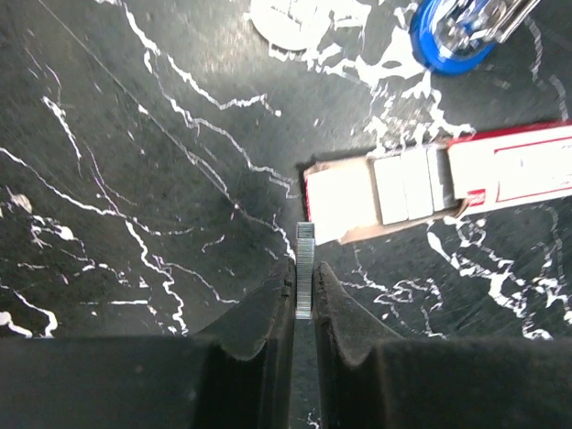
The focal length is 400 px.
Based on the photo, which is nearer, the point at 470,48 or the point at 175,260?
the point at 470,48

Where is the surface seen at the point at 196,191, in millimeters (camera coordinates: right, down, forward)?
(-42, -11, 189)

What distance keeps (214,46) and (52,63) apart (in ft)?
0.22

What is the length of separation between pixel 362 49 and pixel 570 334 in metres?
0.21

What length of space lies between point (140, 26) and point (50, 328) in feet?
0.50

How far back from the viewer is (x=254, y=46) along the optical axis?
172mm

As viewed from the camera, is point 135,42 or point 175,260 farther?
point 175,260

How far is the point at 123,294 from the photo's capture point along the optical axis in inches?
7.92

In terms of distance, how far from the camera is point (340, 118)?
0.18m

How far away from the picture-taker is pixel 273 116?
181 millimetres

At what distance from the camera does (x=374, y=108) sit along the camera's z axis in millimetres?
183

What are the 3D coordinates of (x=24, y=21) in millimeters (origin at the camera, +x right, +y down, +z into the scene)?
(-104, -77, 164)

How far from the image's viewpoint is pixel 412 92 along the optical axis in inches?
7.16

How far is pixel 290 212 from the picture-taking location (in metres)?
0.20

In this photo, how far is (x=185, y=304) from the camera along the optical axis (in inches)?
8.08

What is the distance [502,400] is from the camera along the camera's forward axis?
0.096 ft

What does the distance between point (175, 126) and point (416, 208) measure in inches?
4.68

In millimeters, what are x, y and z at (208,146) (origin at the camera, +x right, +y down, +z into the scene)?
(-35, -31, 183)

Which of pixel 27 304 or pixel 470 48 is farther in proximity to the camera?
pixel 27 304

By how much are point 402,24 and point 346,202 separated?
0.08 metres
